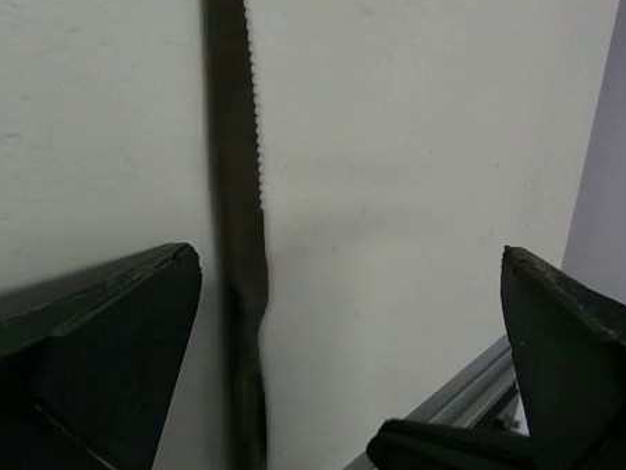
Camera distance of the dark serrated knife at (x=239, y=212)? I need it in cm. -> 16.6
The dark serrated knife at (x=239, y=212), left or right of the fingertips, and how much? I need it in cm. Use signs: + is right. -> -3.3
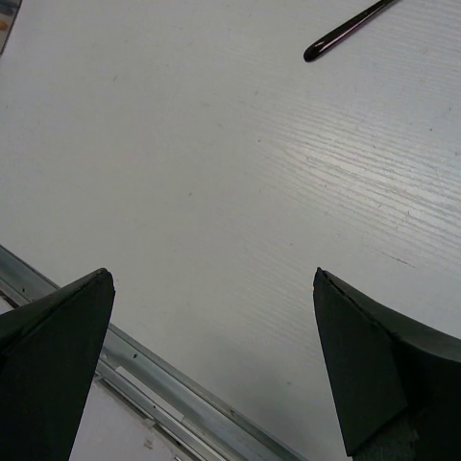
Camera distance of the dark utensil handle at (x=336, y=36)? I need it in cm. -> 28.4
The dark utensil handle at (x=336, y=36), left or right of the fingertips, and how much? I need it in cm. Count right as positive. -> +8.7
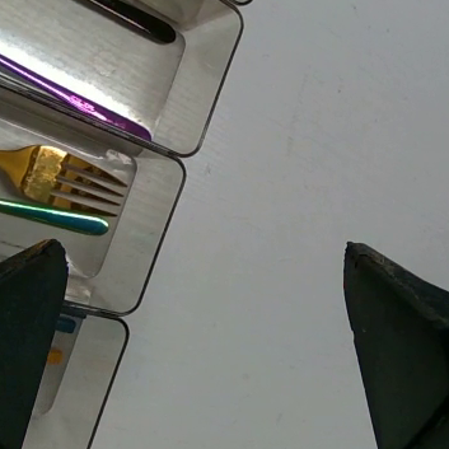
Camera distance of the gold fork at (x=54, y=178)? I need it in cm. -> 25.3
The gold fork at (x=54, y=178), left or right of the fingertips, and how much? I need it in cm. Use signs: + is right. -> -8.0
